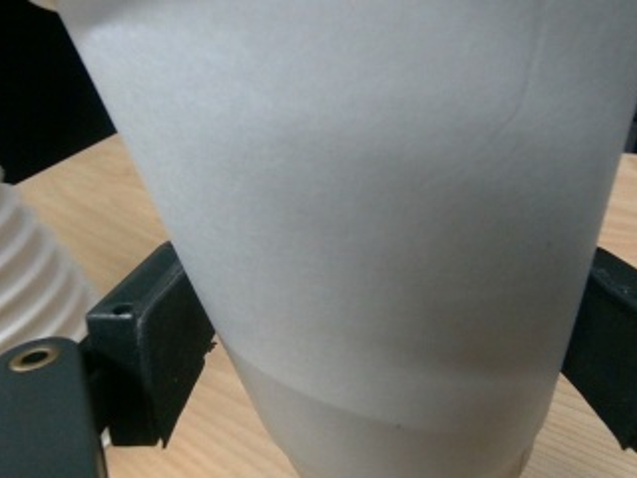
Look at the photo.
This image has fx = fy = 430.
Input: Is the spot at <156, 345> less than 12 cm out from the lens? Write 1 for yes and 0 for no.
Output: 1
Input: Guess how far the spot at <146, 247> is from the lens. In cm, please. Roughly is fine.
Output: 39
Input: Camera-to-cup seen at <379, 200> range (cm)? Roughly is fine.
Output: 5
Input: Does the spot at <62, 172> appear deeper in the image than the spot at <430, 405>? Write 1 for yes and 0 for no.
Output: 1
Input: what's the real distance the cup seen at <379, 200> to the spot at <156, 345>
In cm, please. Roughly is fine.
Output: 5
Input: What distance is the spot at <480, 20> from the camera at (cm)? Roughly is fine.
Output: 4
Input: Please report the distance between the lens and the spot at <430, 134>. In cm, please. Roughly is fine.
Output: 4
